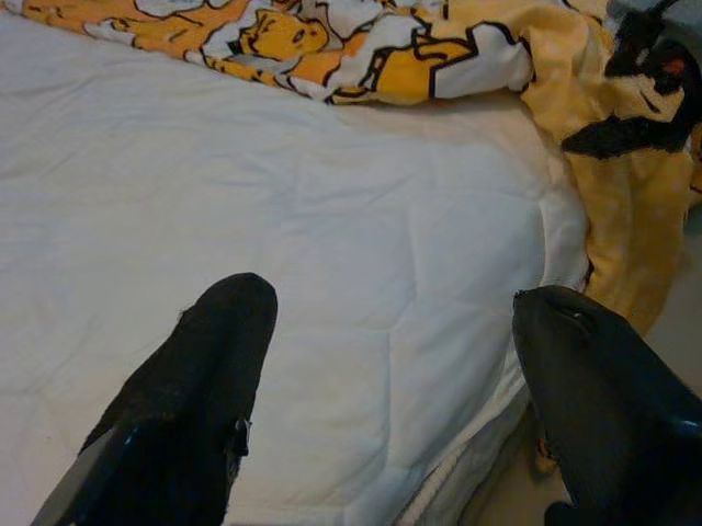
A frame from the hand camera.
Query: The point at (392,206) — depth? (Unit: millimetres)
Result: 375 millimeters
Query: The point at (126,330) — depth? (Unit: millimetres)
Result: 327 millimeters
Query: The point at (511,498) — depth? (Unit: millimetres)
Result: 784 millimeters
